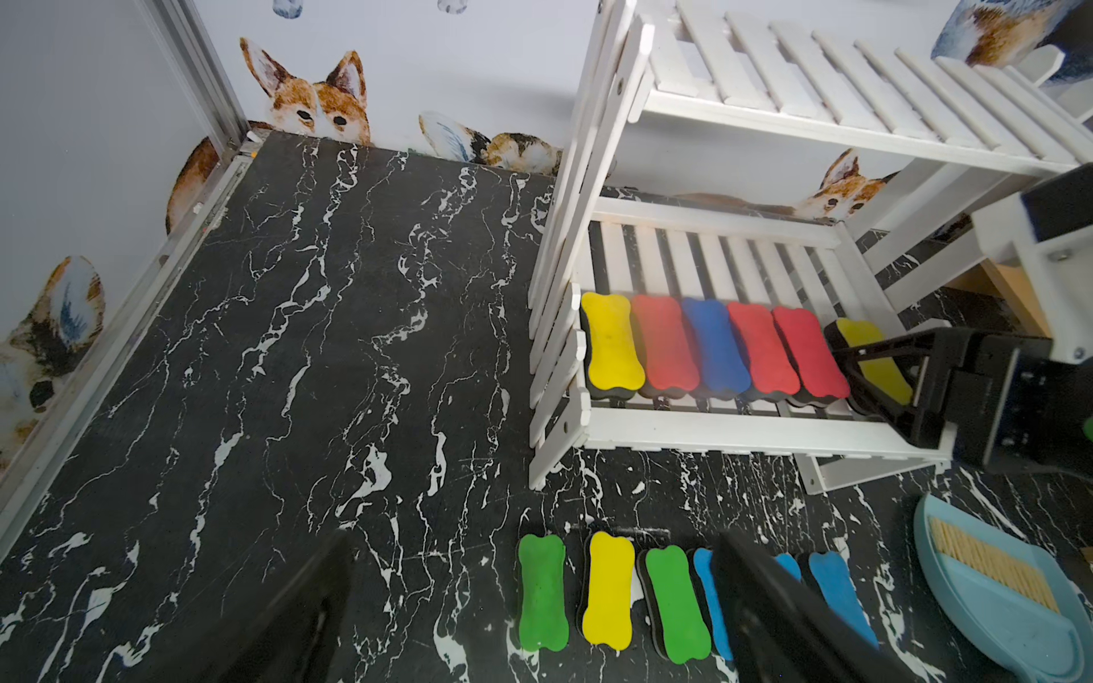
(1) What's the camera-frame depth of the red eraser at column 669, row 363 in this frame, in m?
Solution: 0.253 metres
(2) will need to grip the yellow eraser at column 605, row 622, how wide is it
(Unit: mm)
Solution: 35 millimetres
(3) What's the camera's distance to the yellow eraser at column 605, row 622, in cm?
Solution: 29.0 centimetres
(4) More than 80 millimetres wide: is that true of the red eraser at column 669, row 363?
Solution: No
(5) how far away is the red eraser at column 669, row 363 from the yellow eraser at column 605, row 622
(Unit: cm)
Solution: 19.4 centimetres
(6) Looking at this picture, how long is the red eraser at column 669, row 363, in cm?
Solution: 7.1 centimetres
